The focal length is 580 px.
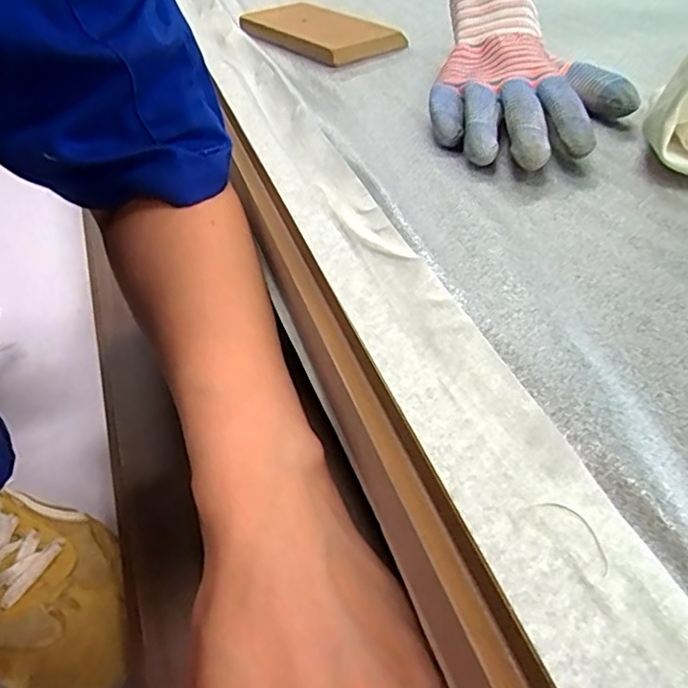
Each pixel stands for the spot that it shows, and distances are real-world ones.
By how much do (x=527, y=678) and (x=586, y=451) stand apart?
0.207 ft

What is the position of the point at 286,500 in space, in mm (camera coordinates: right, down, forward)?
(-21, 57, 211)

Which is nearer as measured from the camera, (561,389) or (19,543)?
(561,389)

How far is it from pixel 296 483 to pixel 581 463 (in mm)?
101

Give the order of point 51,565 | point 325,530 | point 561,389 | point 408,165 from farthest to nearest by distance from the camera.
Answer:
1. point 51,565
2. point 408,165
3. point 325,530
4. point 561,389

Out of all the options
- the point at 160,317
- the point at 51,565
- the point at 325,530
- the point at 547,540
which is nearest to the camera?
the point at 547,540

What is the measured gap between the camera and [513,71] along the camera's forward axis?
351mm

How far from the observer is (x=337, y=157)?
1.003ft

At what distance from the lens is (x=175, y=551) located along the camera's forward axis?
338 millimetres

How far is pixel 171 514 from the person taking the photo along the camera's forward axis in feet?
1.162

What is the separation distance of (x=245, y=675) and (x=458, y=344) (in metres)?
0.126

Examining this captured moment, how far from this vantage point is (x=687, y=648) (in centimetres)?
13.4

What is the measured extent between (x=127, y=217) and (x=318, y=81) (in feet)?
0.614

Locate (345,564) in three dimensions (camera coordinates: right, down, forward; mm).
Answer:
(1, 77, 204)

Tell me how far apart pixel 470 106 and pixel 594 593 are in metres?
0.270

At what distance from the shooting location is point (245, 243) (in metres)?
0.302

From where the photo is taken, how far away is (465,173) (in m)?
0.300

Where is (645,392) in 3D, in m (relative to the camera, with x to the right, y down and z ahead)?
(0.101, 0.016, 0.193)

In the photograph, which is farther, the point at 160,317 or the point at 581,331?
the point at 160,317

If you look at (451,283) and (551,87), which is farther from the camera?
(551,87)

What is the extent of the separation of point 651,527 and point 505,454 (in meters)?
0.042

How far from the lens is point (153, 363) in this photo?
0.458 meters

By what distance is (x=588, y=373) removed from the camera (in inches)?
7.51
